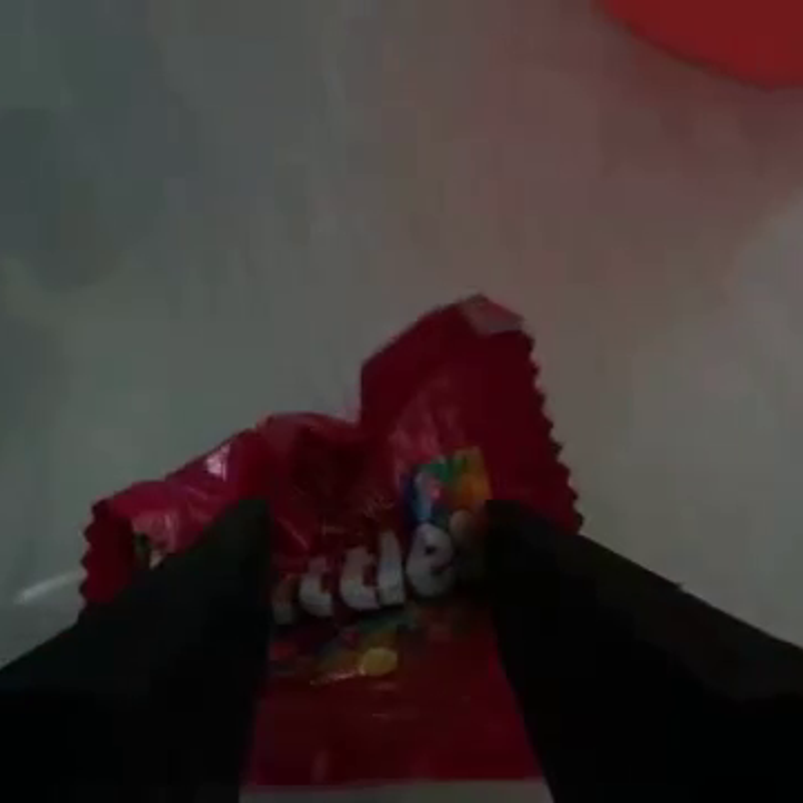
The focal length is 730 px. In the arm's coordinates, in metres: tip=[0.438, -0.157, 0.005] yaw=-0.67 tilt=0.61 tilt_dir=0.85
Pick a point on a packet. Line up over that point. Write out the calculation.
Packet: at (444, 402)
Spot straight below the gripper: (388, 529)
Offset right in the picture ≈ 0.008 m
Offset up in the picture ≈ 0.019 m
Picture right, in the arm's axes = (cos(yaw), sin(yaw)) = (cos(-0.67), sin(-0.67)) = (0.784, -0.621)
Picture up, in the arm's axes = (-sin(yaw), cos(yaw)) = (0.621, 0.784)
Move = offset right · picture right + offset up · picture up = 0.008 · (0.784, -0.621) + 0.019 · (0.621, 0.784) = (0.018, 0.010) m
New position = tip + move = (0.438, -0.157) + (0.018, 0.010) = (0.456, -0.147) m
Distance to move = √(0.018² + 0.010²) = 0.021 m
Lined up to begin with (within 0.02 m)? 0.021 ≥ 0.02, so no
